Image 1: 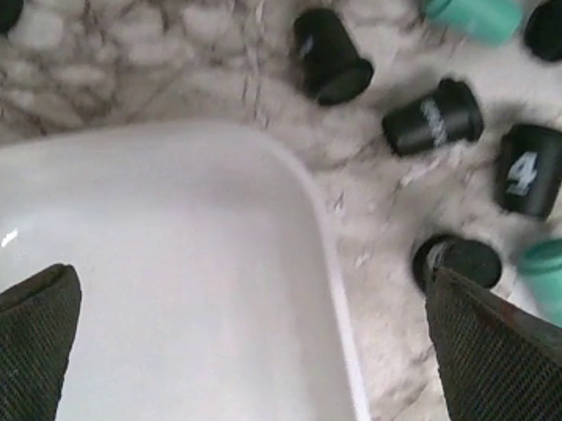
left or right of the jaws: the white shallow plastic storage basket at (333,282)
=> right
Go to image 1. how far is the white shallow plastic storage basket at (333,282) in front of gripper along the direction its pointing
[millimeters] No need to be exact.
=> 45 mm
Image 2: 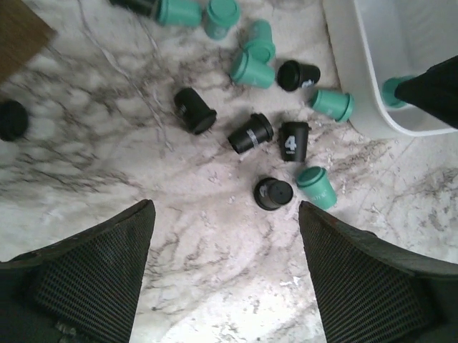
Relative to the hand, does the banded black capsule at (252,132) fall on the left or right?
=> right
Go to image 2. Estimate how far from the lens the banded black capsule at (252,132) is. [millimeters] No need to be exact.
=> 289 mm
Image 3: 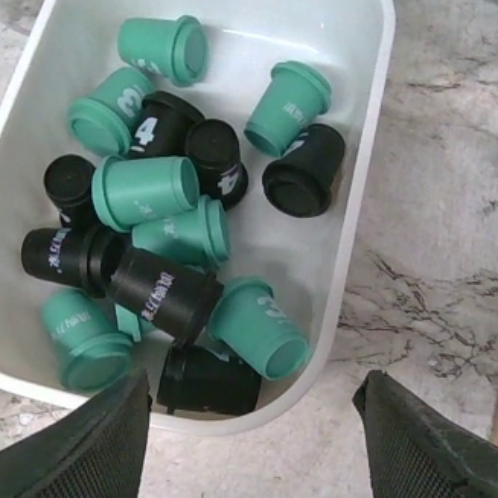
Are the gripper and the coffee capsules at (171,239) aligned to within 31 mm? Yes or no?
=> no
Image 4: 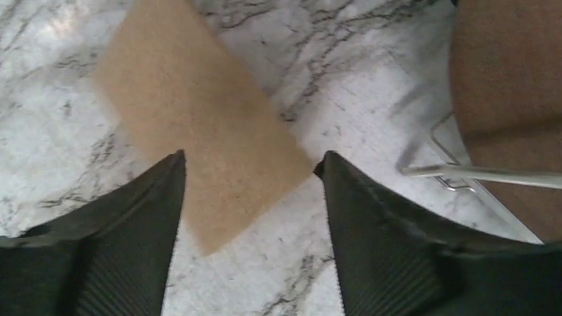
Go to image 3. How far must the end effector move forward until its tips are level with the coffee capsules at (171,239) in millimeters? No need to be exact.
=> 125 mm
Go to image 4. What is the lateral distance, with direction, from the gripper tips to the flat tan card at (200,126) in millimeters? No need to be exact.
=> left: 33 mm
